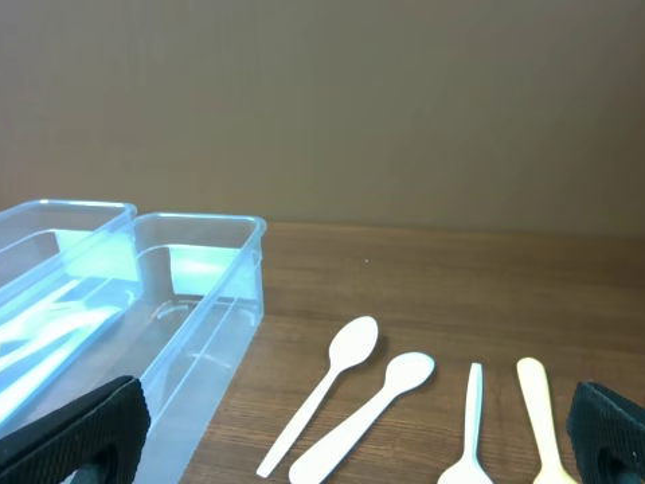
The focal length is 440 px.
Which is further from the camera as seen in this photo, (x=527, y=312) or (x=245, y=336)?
(x=527, y=312)

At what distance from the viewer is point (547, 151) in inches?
21.31

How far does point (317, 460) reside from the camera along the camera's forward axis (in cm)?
29.0

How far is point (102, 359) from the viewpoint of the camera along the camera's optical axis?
39.4cm

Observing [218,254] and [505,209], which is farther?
[505,209]

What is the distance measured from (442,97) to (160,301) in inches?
16.12

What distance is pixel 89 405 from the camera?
0.08 m

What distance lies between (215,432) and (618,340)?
36.0 centimetres

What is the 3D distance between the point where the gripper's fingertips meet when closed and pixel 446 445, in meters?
0.24

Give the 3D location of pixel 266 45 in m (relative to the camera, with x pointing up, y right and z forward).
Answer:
(0.248, -0.069, 0.553)

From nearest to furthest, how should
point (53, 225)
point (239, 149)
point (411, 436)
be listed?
point (411, 436), point (53, 225), point (239, 149)

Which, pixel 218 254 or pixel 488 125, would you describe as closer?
pixel 218 254

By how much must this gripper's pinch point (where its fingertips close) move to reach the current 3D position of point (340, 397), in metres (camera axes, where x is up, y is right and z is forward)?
(-0.087, 0.007, 0.247)

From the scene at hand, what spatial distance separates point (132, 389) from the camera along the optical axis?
9.3 centimetres

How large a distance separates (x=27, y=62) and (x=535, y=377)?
2.423 ft

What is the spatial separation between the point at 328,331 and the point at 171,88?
40.7cm

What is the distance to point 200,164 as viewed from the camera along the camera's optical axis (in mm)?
651

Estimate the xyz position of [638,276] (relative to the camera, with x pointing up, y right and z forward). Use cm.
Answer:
(-4.0, 37.1, 47.9)

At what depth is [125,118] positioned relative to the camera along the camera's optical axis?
0.64 metres

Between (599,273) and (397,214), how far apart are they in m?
0.27

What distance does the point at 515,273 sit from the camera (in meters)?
0.50

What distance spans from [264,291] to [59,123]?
431mm

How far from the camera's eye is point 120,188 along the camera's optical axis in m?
0.70

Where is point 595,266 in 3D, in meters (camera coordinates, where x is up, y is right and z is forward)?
(-0.030, 0.333, 0.502)

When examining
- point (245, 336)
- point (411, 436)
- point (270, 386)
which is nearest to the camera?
point (411, 436)

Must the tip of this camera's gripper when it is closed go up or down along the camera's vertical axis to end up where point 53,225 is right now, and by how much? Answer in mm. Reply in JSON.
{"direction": "up", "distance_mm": 52}

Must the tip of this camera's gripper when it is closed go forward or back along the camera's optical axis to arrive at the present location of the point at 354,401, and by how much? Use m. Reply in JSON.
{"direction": "forward", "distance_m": 0.242}
